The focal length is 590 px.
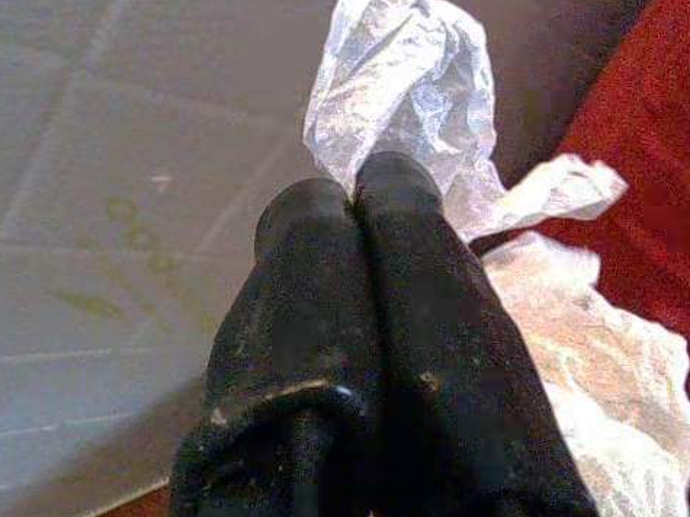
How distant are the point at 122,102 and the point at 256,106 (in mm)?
56

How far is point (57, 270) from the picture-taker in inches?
11.13

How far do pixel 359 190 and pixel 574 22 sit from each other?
0.26 meters

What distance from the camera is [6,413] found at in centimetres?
36.9

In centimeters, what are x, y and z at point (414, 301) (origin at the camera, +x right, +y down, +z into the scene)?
(0.7, 0.5, 6.1)

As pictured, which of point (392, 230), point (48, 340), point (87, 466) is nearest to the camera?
point (392, 230)

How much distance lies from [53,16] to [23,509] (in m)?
0.49

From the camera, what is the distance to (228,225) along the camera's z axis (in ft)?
1.02

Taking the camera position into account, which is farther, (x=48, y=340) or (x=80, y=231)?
(x=48, y=340)

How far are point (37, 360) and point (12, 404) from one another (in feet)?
0.17

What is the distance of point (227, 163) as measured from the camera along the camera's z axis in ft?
0.89

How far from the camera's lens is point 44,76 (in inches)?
7.82

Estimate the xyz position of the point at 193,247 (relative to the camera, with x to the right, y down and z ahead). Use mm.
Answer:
(-82, -6, 314)

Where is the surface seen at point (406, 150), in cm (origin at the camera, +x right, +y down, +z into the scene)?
(1.1, -2.0, 10.6)

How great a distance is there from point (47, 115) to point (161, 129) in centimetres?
4.4

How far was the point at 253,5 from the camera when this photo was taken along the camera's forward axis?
0.21 meters

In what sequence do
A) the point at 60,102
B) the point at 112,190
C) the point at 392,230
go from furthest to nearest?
1. the point at 112,190
2. the point at 60,102
3. the point at 392,230

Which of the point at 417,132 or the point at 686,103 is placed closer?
the point at 417,132

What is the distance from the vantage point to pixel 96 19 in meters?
0.19

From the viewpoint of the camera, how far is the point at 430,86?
105mm

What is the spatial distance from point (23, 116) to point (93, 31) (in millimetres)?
43

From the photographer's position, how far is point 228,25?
0.703 ft

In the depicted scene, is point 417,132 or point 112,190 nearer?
point 417,132
